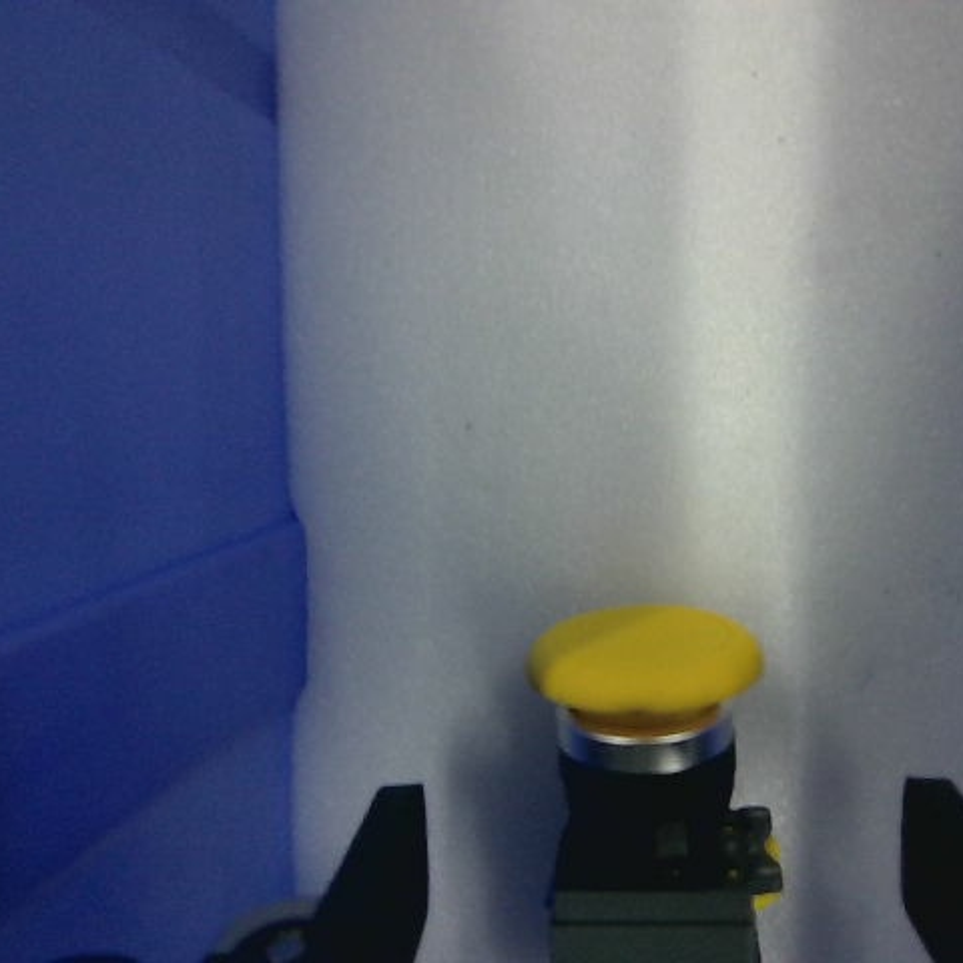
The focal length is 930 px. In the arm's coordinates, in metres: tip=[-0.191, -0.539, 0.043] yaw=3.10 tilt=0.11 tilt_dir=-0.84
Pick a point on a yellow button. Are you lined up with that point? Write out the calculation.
Yellow button: pixel (643, 661)
Spot straight below the gripper: (660, 817)
Gap right in the image ≈ -0.002 m
Gap up in the image ≈ 0.029 m
Image right, in the arm's axes = (cos(yaw), sin(yaw)) = (cos(3.10), sin(3.10)) = (-0.999, 0.042)
Image up, in the arm's axes = (-sin(yaw), cos(yaw)) = (-0.042, -0.999)
Move = gap right × image right + gap up × image up = -0.002 × (-0.999, 0.042) + 0.029 × (-0.042, -0.999) = (0.001, -0.029) m
Goal = tip + move = (-0.191, -0.539) + (0.001, -0.029) = (-0.190, -0.568) m
Length of the move = √(0.001² + (-0.029)²) = 0.029 m
Lined up (within 0.02 m)? 0.029 ≥ 0.02, so no
